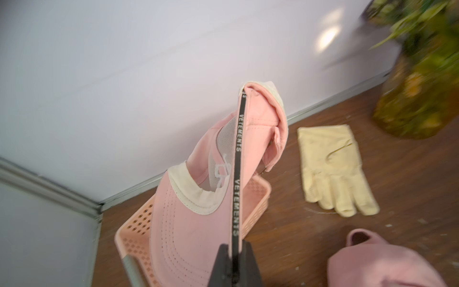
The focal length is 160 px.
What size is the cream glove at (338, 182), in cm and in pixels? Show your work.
Physical size ~ 23.9 cm
Endpoints: (333, 125), (342, 216)
Size in the image = sqrt((342 - 333)**2 + (216 - 125)**2) = 91 px
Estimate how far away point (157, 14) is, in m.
0.27
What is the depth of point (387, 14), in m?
0.35
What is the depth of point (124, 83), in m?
0.32
